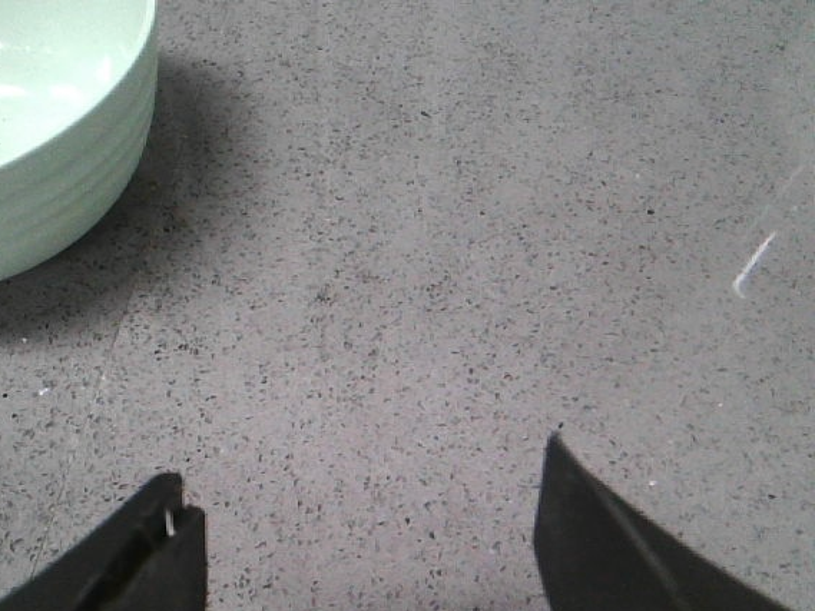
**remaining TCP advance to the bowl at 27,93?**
around 27.0 cm

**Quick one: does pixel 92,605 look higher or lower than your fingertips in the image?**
lower

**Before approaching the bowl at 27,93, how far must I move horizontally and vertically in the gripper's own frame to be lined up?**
16.5 cm to the left, 5.6 cm up

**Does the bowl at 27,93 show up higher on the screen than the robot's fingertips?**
yes

